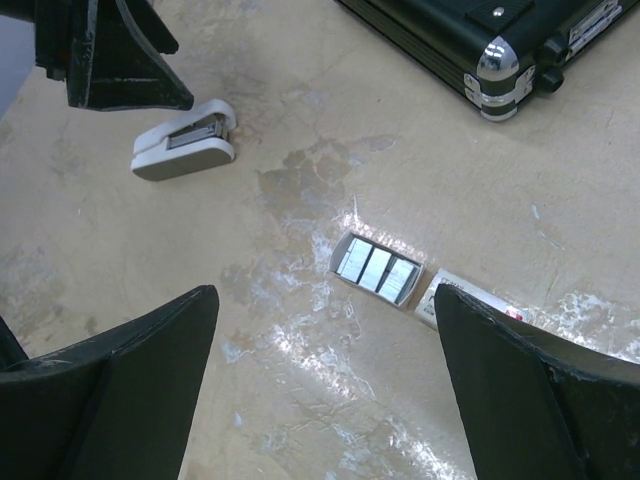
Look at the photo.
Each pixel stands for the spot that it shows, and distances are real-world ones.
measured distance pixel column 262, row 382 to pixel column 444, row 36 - 24.6 cm
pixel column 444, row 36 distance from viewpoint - 22.2 cm
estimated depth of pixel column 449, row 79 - 25.2 cm
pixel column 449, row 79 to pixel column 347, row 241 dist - 12.5 cm
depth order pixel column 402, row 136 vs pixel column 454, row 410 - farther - pixel column 402, row 136
